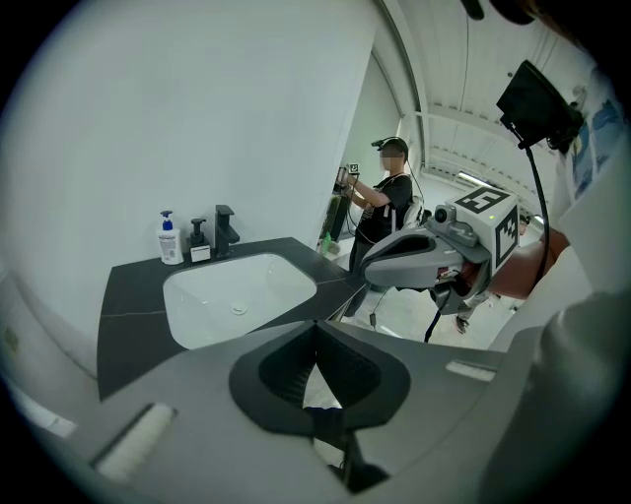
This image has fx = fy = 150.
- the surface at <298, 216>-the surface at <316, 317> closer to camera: The surface at <316, 317>
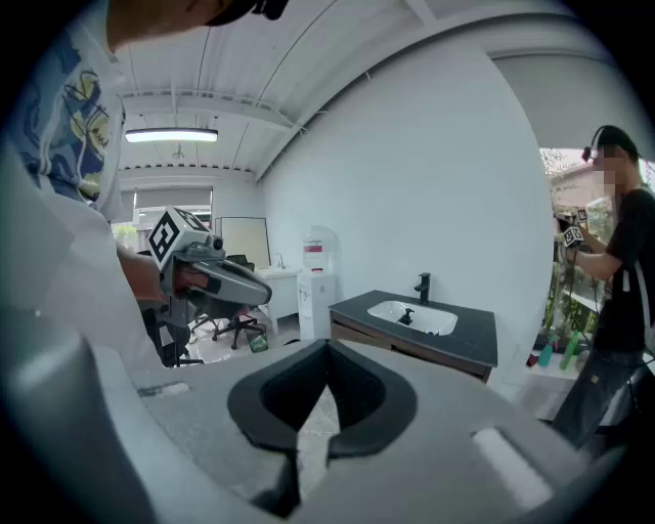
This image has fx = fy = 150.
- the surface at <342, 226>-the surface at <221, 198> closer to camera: The surface at <342, 226>
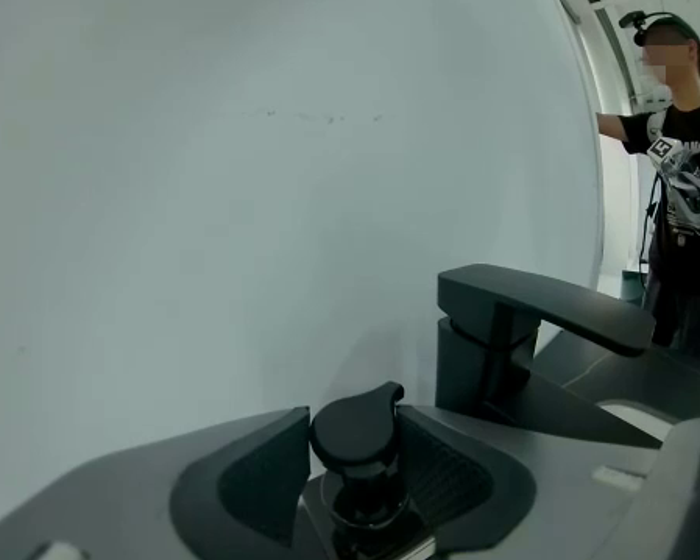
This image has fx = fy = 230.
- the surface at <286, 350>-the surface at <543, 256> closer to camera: The surface at <286, 350>
